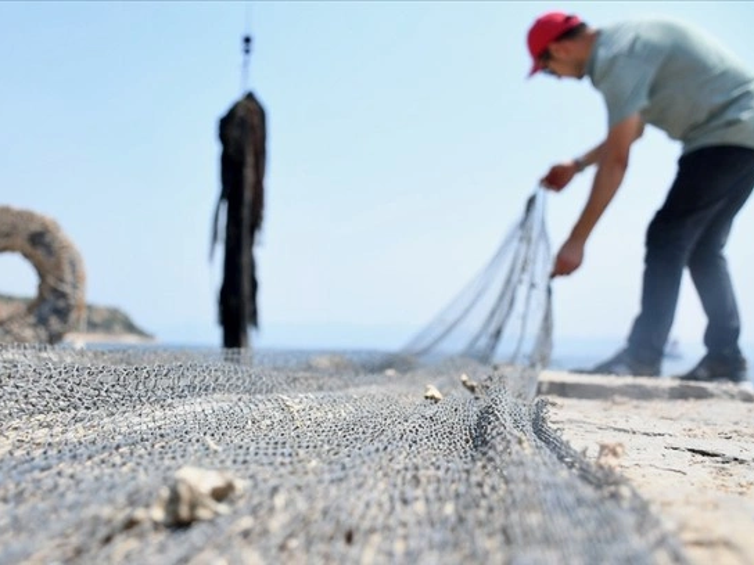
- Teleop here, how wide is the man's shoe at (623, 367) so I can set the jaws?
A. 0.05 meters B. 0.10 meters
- B
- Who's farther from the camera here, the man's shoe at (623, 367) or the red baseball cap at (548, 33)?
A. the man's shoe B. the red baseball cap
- A
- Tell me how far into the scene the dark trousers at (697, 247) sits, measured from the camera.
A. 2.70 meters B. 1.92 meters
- A
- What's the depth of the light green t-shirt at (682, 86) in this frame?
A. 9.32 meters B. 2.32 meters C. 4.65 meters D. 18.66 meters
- B
